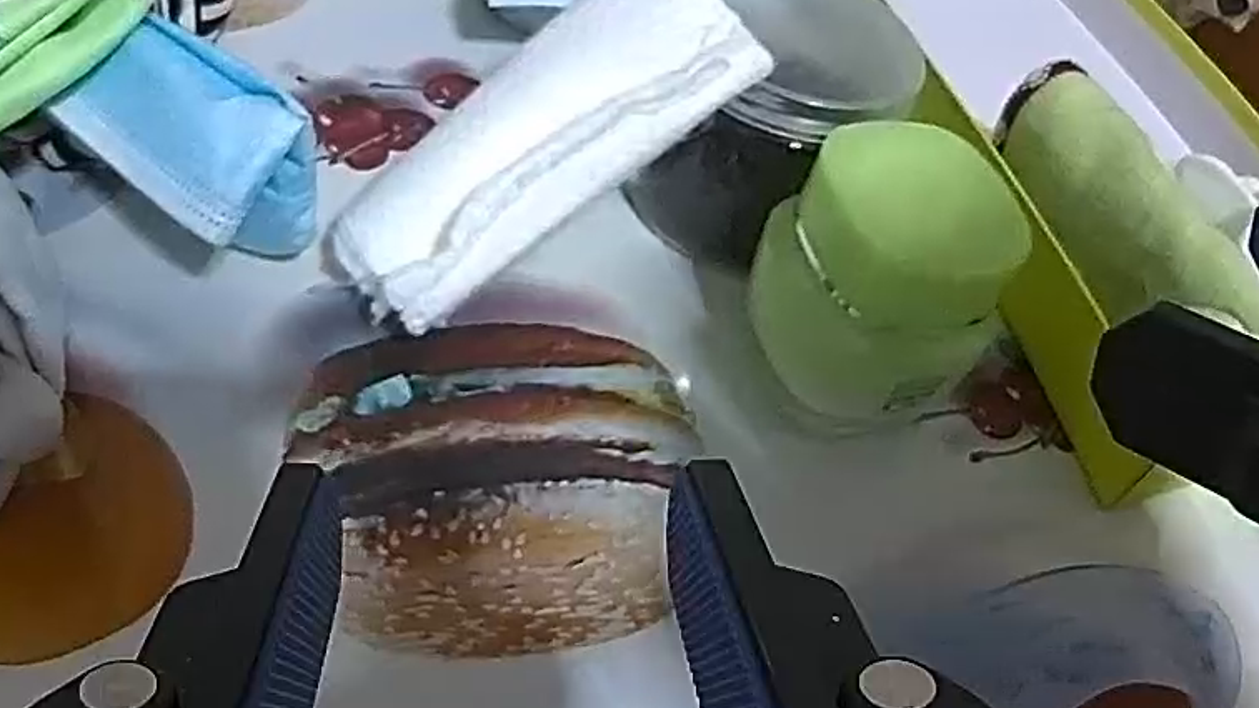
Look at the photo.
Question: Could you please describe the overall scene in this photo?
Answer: A gripper with dark jaws is positioned over a light surface printed with pictures of food, including a burger and cherries. Around it are a rolled or folded white cloth, a blue face mask, a green container with a rounded lid, and a clear jar with dark contents. On the right, a green rolled item sits in a box with yellow-green sides.

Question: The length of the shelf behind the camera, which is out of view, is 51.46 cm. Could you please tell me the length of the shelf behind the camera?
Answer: The shelf behind the camera is 51.46 cm long.

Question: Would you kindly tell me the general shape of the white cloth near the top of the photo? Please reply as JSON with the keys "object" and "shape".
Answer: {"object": "white cloth", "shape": "long and roughly rectangular"}

Question: Give me the range from the camera to the blue face mask at (x=192, y=134). Answer in meters. Round it. Reply in plain English.
Answer: The distance between the lens and the blue face mask at (x=192, y=134) is 0.21 meters.

